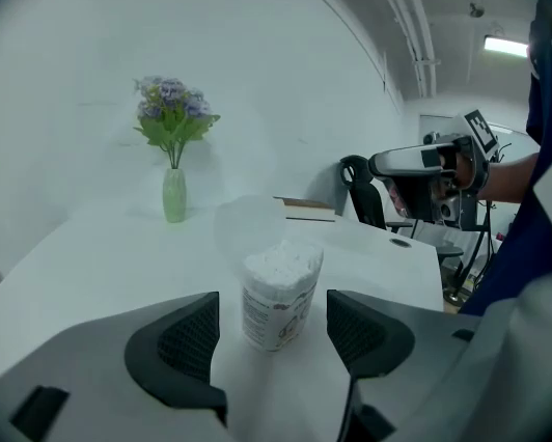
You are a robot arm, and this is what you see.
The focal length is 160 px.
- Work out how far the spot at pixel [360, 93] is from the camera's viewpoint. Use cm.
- Approximately 96.4 centimetres.
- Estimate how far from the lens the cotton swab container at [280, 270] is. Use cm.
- Approximately 10.1 centimetres.
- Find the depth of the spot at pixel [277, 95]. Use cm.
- Approximately 55.2 centimetres.
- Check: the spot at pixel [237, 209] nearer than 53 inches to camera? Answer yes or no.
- Yes.
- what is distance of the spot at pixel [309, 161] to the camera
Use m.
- Approximately 0.786 metres.
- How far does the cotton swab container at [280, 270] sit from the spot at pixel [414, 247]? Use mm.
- Approximately 488 millimetres.
